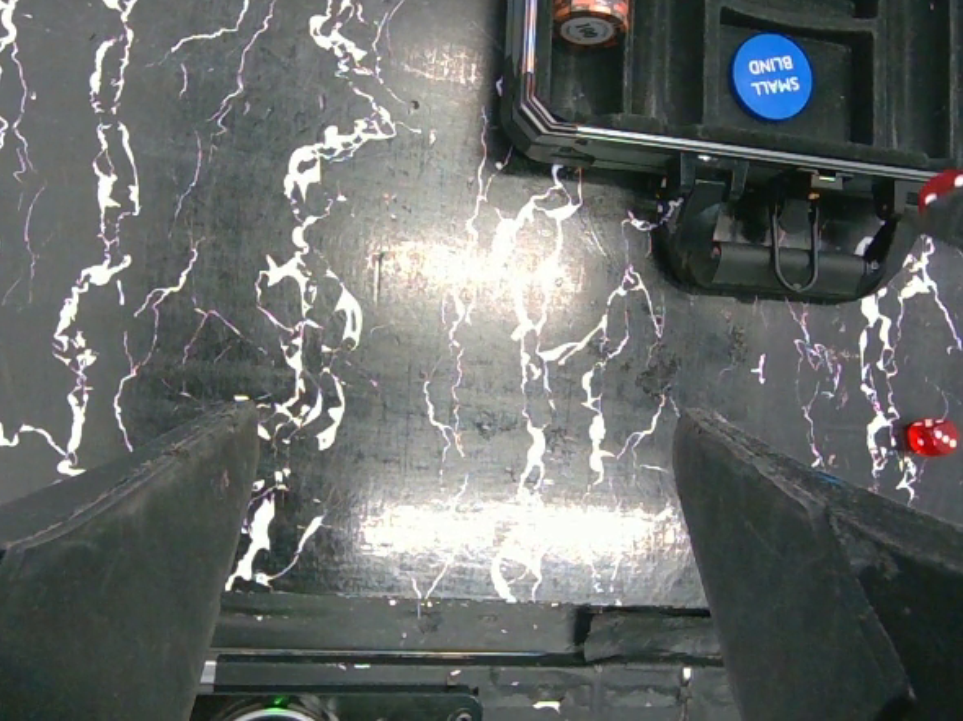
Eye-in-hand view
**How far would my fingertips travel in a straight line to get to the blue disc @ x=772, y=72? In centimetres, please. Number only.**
33.4

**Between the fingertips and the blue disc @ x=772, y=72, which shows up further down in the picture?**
the fingertips

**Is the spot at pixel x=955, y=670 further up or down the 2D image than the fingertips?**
down

